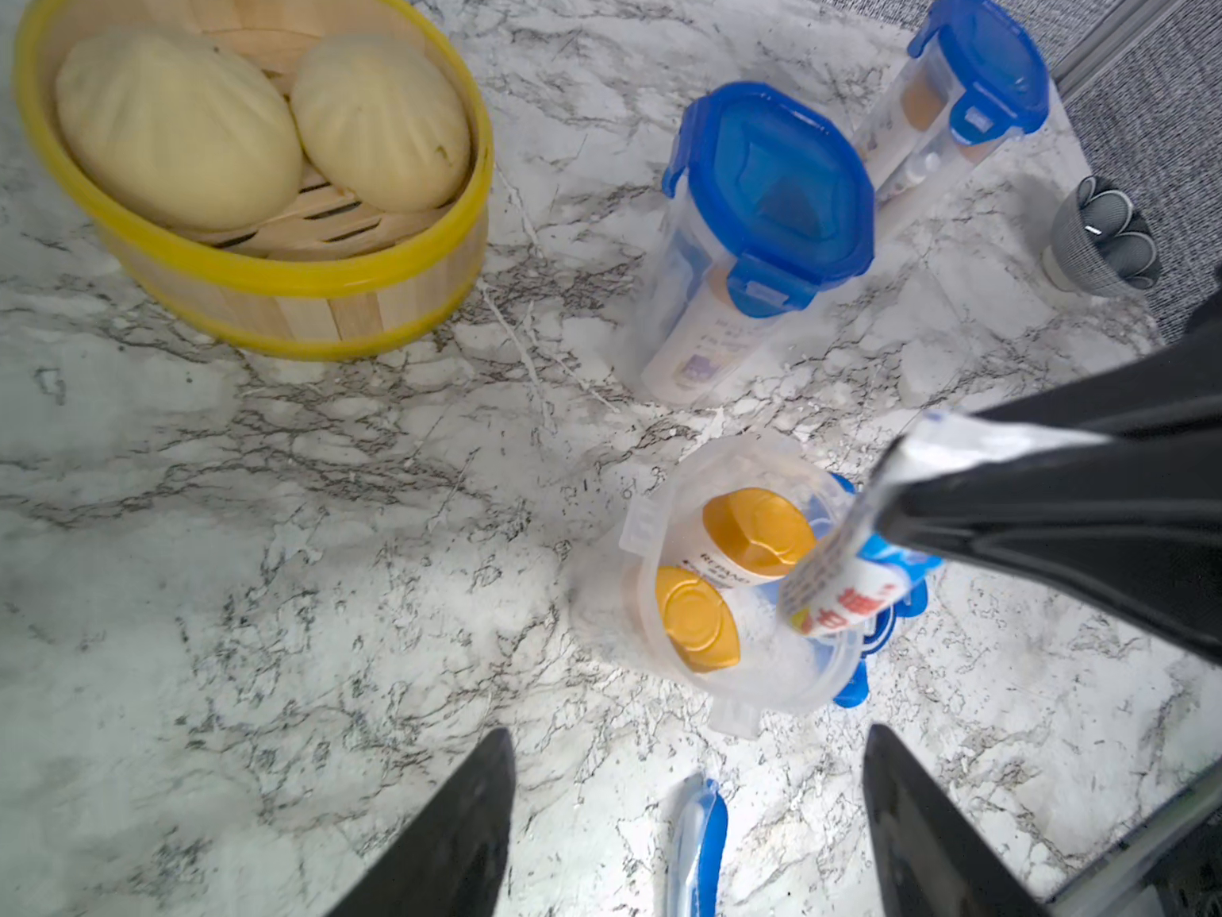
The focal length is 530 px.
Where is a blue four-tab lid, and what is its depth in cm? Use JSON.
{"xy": [781, 187], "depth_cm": 20.4}
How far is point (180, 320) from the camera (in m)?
0.232
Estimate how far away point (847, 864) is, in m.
0.286
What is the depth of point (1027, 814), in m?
0.341
